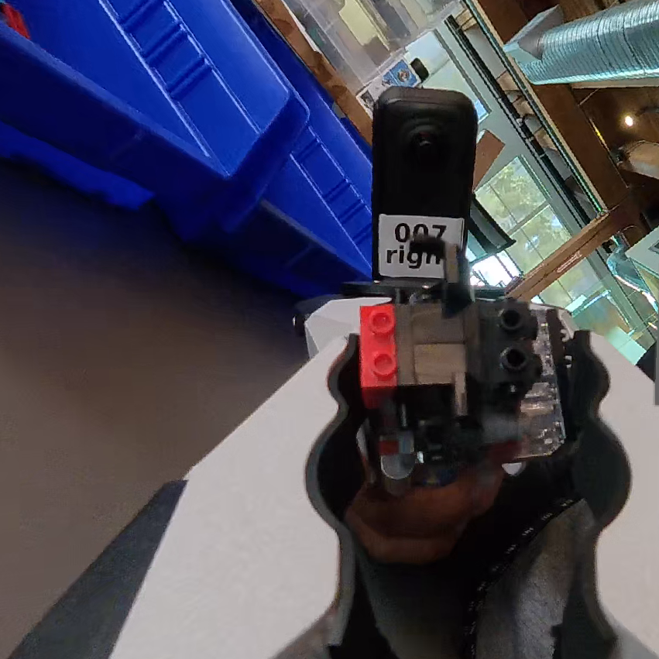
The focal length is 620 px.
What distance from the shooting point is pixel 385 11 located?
1.653 metres

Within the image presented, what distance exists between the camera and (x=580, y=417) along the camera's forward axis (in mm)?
122

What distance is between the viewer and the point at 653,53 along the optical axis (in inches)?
142.46

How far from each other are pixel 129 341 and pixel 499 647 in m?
0.220

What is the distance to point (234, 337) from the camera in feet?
1.164

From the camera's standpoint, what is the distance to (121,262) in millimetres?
313

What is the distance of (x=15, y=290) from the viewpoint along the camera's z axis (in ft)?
0.780

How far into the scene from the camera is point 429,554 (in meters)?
0.273

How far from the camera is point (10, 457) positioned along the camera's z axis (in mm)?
181

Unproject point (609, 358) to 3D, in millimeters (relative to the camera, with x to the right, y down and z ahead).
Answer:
(54, 6, 113)

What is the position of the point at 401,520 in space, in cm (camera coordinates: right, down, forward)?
(3.1, 8.3, 25.9)

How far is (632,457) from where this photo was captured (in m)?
0.086

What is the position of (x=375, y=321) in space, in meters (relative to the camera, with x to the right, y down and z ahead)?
(0.011, -0.001, 0.132)
